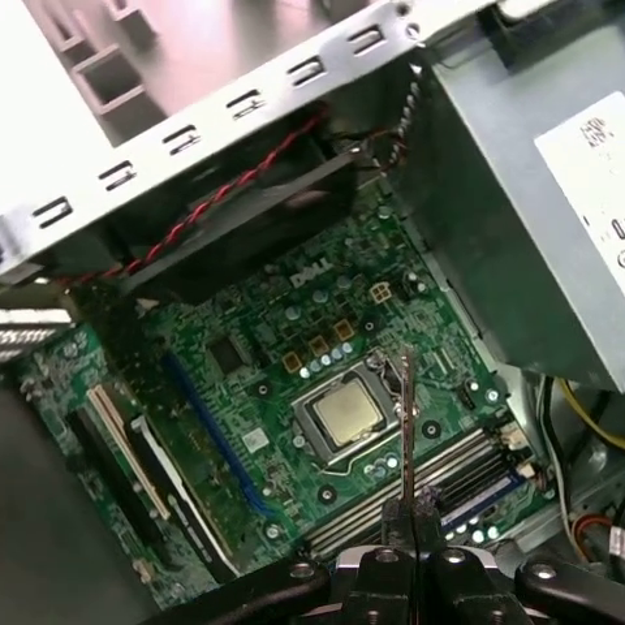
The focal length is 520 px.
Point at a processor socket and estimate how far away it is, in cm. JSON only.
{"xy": [347, 413], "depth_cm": 31.2}
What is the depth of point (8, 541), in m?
0.238
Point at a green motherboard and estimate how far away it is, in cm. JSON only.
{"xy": [259, 391], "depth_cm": 31.4}
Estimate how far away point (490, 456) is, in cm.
31.7
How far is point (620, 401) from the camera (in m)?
0.343
